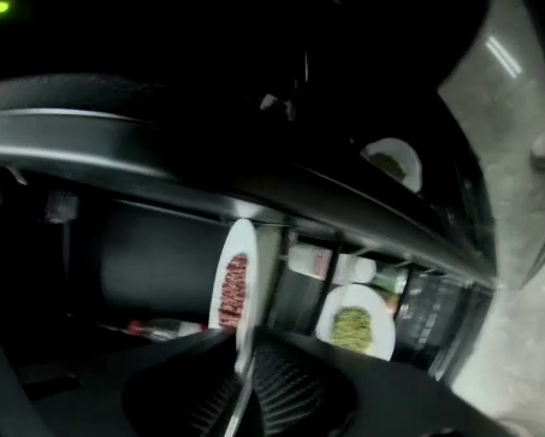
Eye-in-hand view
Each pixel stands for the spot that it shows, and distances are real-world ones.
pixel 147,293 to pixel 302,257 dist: 31.5cm
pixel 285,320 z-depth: 38.2cm
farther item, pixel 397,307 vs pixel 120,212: pixel 120,212
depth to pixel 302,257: 34.3cm
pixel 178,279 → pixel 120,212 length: 17.1cm
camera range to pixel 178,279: 31.0cm
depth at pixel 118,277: 26.8cm
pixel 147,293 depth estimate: 28.8cm
